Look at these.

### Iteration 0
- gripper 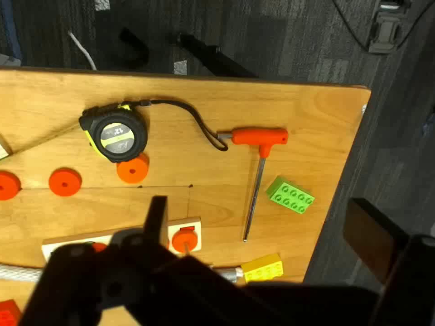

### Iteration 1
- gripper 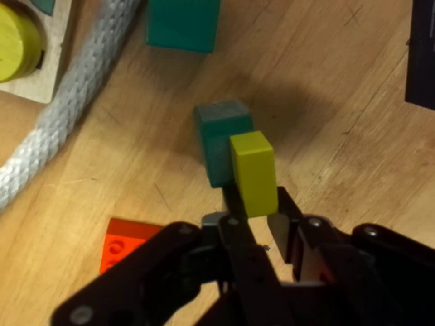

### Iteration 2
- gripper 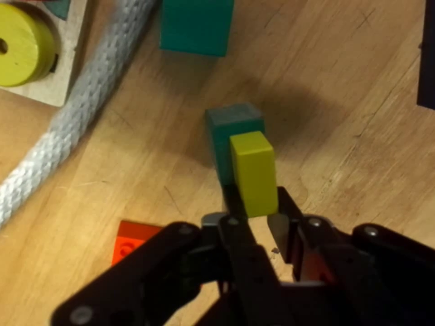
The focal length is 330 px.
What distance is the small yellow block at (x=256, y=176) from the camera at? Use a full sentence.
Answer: The small yellow block at (x=256, y=176) has a depth from the camera of 15.1 centimeters.
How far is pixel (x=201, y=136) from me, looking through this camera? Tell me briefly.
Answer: The distance between the lens and pixel (x=201, y=136) is 20.7 centimeters.
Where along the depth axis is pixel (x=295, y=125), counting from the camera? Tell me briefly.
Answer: Looking through the camera, pixel (x=295, y=125) is about 21.2 centimeters away.
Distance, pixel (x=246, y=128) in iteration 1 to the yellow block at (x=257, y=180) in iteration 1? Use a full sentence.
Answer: The straight-line distance between pixel (x=246, y=128) in iteration 1 and the yellow block at (x=257, y=180) in iteration 1 is 2.9 centimeters.
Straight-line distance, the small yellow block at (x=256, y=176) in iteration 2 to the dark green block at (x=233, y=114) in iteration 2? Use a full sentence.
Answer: The segment joining the small yellow block at (x=256, y=176) in iteration 2 and the dark green block at (x=233, y=114) in iteration 2 has a length of 4.0 centimeters.
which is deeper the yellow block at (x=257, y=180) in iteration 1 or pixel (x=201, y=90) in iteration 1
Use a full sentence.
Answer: Seen from the camera, of the yellow block at (x=257, y=180) in iteration 1 and pixel (x=201, y=90) in iteration 1 the further one is pixel (x=201, y=90) in iteration 1.
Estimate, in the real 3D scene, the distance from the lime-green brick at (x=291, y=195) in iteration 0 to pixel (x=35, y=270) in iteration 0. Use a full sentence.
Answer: A straight line from the lime-green brick at (x=291, y=195) in iteration 0 to pixel (x=35, y=270) in iteration 0 would be 37.4 centimeters long.
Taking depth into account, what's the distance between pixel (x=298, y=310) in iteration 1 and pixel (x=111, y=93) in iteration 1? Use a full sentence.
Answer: Pixel (x=298, y=310) in iteration 1 and pixel (x=111, y=93) in iteration 1 are 15.4 centimeters apart.
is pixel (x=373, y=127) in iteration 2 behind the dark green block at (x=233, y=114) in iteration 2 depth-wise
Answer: yes
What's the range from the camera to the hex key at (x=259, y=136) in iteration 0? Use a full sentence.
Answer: The hex key at (x=259, y=136) in iteration 0 appears at a camera distance of 42.8 centimeters.
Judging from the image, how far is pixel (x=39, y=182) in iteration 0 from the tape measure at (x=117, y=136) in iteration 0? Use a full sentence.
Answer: A straight line from pixel (x=39, y=182) in iteration 0 to the tape measure at (x=117, y=136) in iteration 0 would be 12.7 centimeters long.
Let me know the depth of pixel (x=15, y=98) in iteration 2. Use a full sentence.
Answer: The distance from the camera to pixel (x=15, y=98) in iteration 2 comes out to 18.5 centimeters.
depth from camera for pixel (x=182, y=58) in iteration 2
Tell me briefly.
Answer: Pixel (x=182, y=58) in iteration 2 sits 18.8 centimeters from the camera.
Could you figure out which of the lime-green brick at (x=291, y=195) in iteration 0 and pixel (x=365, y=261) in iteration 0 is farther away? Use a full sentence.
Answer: For the lime-green brick at (x=291, y=195) in iteration 0 versus pixel (x=365, y=261) in iteration 0, the deeper object is the lime-green brick at (x=291, y=195) in iteration 0.
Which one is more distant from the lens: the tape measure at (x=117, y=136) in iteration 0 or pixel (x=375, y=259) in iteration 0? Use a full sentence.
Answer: Comparing how far the tape measure at (x=117, y=136) in iteration 0 and pixel (x=375, y=259) in iteration 0 are from the camera, the farther is the tape measure at (x=117, y=136) in iteration 0.
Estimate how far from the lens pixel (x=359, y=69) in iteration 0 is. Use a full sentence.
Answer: Relative to the camera, pixel (x=359, y=69) in iteration 0 sits at a depth of 148.5 centimeters.
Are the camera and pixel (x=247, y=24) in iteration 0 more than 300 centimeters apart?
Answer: no
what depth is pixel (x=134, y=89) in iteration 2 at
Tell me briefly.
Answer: Pixel (x=134, y=89) in iteration 2 sits 19.1 centimeters from the camera.
